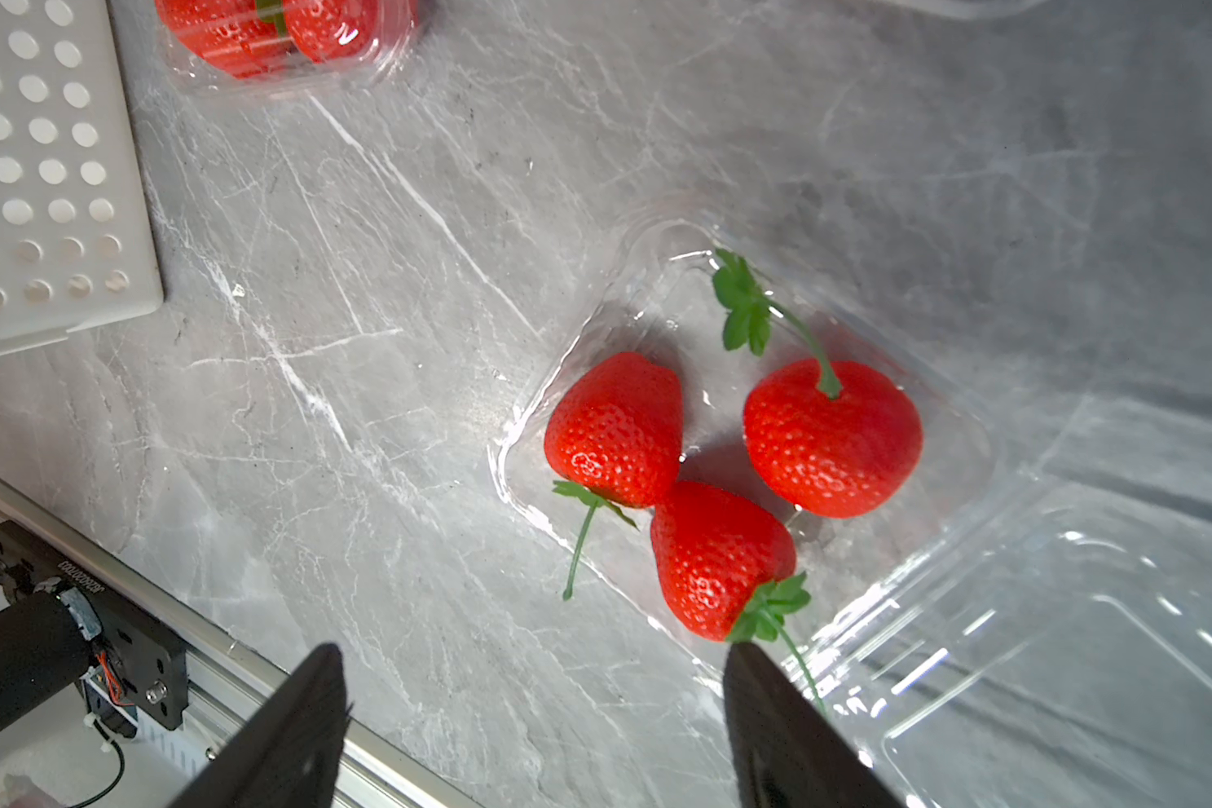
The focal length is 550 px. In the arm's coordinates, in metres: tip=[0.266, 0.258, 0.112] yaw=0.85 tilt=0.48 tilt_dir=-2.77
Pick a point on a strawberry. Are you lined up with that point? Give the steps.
Strawberry: at (614, 428)
Where the gripper would land: (642, 493)
Error right in the picture: about -0.010 m
Error up in the picture: about 0.017 m
Picture right, in the arm's axes = (cos(yaw), sin(yaw)) = (cos(0.85), sin(0.85)) = (0.660, 0.751)
Picture up, in the arm's axes = (-sin(yaw), cos(yaw)) = (-0.751, 0.660)
Move = error right * picture right + error up * picture up = -0.010 * (0.660, 0.751) + 0.017 * (-0.751, 0.660) = (-0.019, 0.004) m
Target = tip + move = (0.266, 0.258) + (-0.019, 0.004) = (0.247, 0.262) m
Distance to move = sqrt((-0.019)^2 + 0.004^2) = 0.019 m
Lined up (within 0.02 m)? 0.019 < 0.02, so yes
